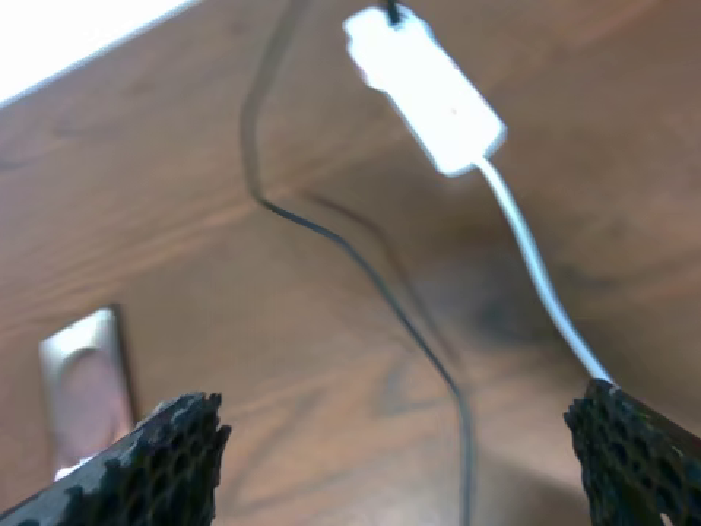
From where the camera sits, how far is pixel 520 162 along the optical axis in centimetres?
40.0

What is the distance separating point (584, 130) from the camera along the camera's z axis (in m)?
0.395

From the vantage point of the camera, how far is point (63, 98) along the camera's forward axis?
24.02 inches

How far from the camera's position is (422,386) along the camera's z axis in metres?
0.351

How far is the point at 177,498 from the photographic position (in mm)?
79

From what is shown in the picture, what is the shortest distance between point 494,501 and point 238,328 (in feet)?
0.793

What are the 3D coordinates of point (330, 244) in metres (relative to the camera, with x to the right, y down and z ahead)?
(-0.016, -0.016, 0.421)

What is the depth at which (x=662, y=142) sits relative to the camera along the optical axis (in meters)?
0.371

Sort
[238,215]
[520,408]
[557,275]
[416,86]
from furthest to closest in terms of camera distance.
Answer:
[238,215] > [416,86] > [557,275] > [520,408]

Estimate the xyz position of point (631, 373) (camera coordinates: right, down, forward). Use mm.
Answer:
(195, 77, 314)

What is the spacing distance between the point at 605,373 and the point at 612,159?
178 mm

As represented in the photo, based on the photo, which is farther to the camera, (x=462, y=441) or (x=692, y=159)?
(x=692, y=159)

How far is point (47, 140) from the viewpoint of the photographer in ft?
1.925

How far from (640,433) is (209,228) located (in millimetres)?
440

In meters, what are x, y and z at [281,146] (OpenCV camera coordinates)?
(-0.069, -0.117, 0.482)

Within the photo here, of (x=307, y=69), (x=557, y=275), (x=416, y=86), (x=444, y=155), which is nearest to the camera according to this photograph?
(x=557, y=275)

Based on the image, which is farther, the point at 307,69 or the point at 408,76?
the point at 307,69

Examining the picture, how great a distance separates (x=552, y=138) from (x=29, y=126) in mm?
609

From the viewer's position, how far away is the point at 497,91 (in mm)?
435

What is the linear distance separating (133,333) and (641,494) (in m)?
0.445

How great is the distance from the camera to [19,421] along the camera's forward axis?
0.441 meters

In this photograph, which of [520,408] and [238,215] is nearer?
[520,408]

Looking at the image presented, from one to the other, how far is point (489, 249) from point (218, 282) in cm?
24.2
